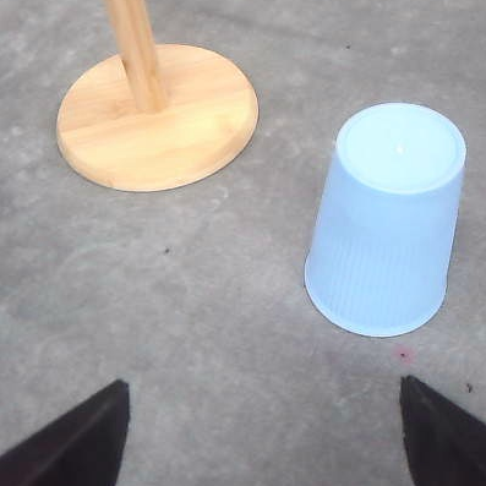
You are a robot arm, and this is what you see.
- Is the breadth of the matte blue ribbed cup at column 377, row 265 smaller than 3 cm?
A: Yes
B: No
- B
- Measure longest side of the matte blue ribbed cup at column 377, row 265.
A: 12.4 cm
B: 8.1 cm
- A
